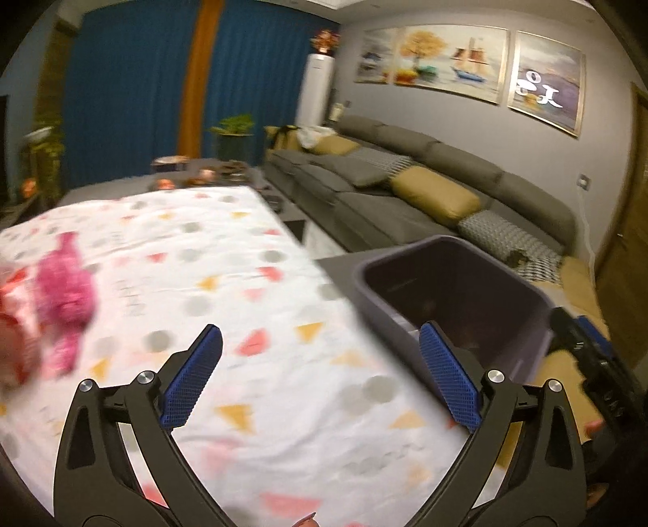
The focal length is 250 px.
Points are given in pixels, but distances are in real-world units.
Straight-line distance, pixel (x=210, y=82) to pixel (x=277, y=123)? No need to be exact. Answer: approx. 1.1 m
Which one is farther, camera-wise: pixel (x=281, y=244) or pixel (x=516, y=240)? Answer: pixel (x=516, y=240)
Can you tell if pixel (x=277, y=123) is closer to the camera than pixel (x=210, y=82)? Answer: no
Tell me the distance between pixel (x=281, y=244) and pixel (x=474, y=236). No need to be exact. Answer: approx. 1.3 m
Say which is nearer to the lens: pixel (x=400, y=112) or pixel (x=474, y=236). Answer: pixel (x=474, y=236)
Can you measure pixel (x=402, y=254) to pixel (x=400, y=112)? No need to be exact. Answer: approx. 2.4 m
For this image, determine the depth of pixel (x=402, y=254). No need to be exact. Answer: approx. 0.3 m
